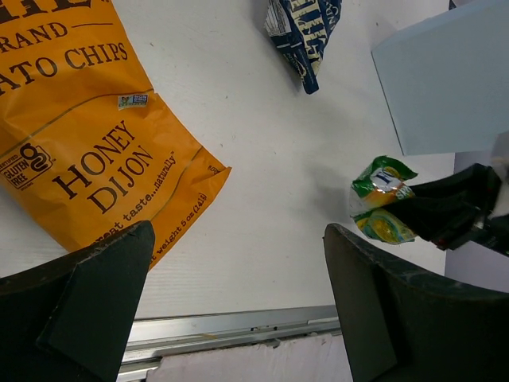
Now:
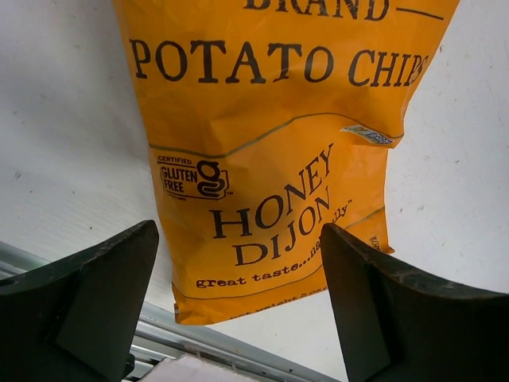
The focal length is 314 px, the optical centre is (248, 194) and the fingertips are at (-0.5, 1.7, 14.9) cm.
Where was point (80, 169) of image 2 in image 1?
out of view
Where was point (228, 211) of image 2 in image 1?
[63, 173]
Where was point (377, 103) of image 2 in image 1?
[106, 74]
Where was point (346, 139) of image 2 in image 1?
[132, 115]
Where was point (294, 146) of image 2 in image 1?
[85, 124]
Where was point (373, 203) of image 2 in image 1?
[192, 147]
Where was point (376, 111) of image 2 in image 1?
[113, 80]
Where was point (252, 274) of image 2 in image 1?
[121, 216]
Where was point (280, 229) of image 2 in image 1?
[112, 173]
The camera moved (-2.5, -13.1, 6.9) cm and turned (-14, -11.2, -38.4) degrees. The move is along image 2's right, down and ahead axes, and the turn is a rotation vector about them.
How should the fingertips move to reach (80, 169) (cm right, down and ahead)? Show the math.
Match in image 1: out of view, so can't triangulate
Estimated depth ≈ 17.3 cm
Right of the camera = (x - centre x) * depth / focal length = (80 - 248) * 17.3 / 314 = -9.3 cm
Down from the camera = (y - centre y) * depth / focal length = (169 - 194) * 17.3 / 314 = -1.4 cm
Offset = (right, down, depth) - fingertips = (-9.3, -1.4, 17.3) - (-0.5, 1.7, 14.9) = (-8.8, -3.1, 2.4) cm
Between the fingers? no
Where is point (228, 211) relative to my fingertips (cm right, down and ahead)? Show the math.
Match in image 1: (63, 173)
Lens distortion: small
Without the rotation = (63, 173) rotated by (14, 11.2, 38.4) degrees = (199, 9)
Shift in y = 9 - 211 = -202 px
Pixels from centre = 9 - 194 = -185 px
Depth = (focal length * move down - pixels from centre * move ahead) / shift = (314 * (-13.1) - (-185) * 6.9) / (-202) = (-4113.4 - (-1276.5)) / (-202) = -2836.9 / (-202) = 14.0 cm
Right of the camera = (x - centre x) * depth / focal length = (228 - 248) * 14.0 / 314 = -0.9 cm
Down from the camera = (y - centre y) * depth / focal length = (211 - 194) * 14.0 / 314 = 0.8 cm
Offset = (right, down, depth) - fingertips = (-0.9, 0.8, 14.0) - (-0.5, 1.7, 14.9) = (-0.4, -0.9, -0.9) cm
Between the fingers? maybe
